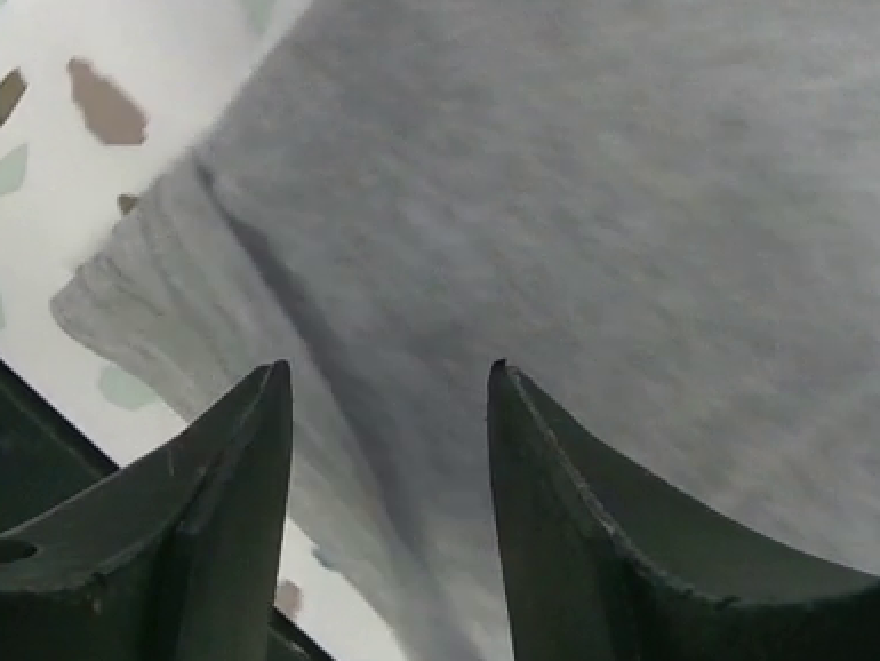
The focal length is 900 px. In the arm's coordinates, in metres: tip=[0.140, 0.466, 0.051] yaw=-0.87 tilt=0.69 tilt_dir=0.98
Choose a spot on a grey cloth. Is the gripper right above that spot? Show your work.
Grey cloth: pixel (693, 106)
Where the gripper would land: (423, 337)
Offset right in the picture ≈ 0.049 m
Offset up in the picture ≈ 0.045 m
Picture right, in the arm's axes = (cos(yaw), sin(yaw)) = (cos(-0.87), sin(-0.87)) = (0.645, -0.764)
Picture up, in the arm's axes = (-sin(yaw), cos(yaw)) = (0.764, 0.645)
Move = offset right × picture right + offset up × picture up = 0.049 × (0.645, -0.764) + 0.045 × (0.764, 0.645) = (0.066, -0.008) m
Goal = tip + move = (0.140, 0.466) + (0.066, -0.008) = (0.206, 0.458) m
Length of the move = √(0.066² + (-0.008)²) = 0.066 m
Lined up (within 0.02 m)? 0.066 ≥ 0.02, so no
